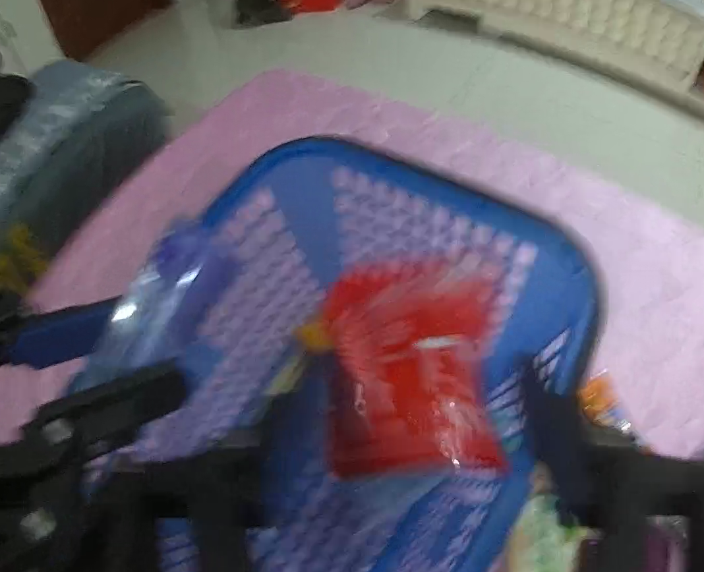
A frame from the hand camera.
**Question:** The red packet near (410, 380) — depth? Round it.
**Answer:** Approximately 10 centimetres

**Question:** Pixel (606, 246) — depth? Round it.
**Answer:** Approximately 29 centimetres

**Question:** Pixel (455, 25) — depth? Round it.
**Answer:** Approximately 137 centimetres

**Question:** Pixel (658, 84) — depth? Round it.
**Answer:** Approximately 97 centimetres

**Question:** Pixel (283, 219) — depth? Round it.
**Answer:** Approximately 24 centimetres

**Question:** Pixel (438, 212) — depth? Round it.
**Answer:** Approximately 20 centimetres

